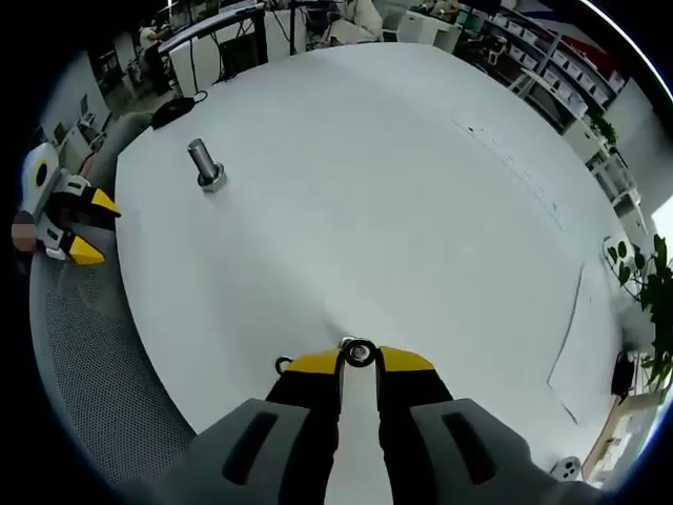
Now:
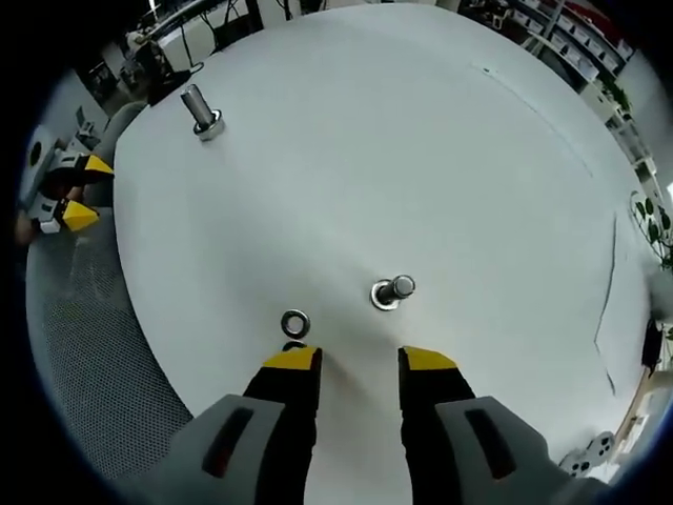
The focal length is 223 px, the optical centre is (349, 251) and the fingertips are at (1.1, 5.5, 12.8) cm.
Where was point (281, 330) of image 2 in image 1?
[274, 370]
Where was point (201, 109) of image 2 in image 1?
[206, 164]
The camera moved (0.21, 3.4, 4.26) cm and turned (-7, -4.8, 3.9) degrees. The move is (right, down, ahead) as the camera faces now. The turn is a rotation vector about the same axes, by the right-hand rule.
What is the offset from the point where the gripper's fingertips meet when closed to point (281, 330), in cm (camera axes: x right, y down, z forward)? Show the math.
In image 1: (274, 370)
Lens distortion: too large to triangulate
Depth by eye ≈ 13.8 cm
Right of the camera ≈ -4.6 cm
Down from the camera ≈ 5.3 cm
From the fingertips = (right, down, depth) − fingertips = (-4.6, 5.3, 13.8) − (1.1, 5.5, 12.8) = (-5.7, -0.2, 1.0) cm
Is that point where the fingertips would close? no
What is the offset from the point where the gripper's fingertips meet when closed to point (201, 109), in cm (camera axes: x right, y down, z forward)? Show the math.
In image 1: (206, 164)
Lens distortion: too large to triangulate
Depth by eye ≈ 15.1 cm
Right of the camera ≈ -14.9 cm
Down from the camera ≈ -14.3 cm
From the fingertips = (right, down, depth) − fingertips = (-14.9, -14.3, 15.1) − (1.1, 5.5, 12.8) = (-16.0, -19.8, 2.3) cm
Is that point where the fingertips would close? no
